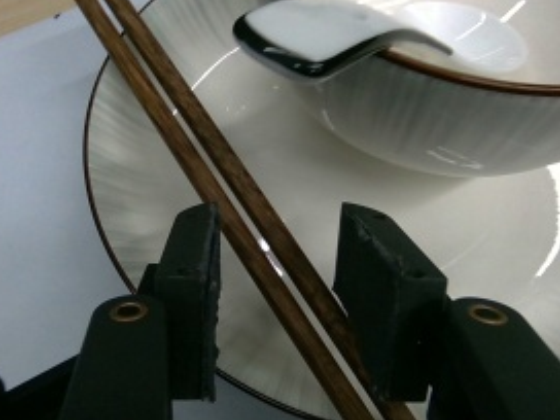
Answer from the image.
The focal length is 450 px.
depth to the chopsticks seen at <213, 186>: 4 in
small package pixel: Not in this picture
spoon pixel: <320, 38>
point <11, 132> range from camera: 7 in
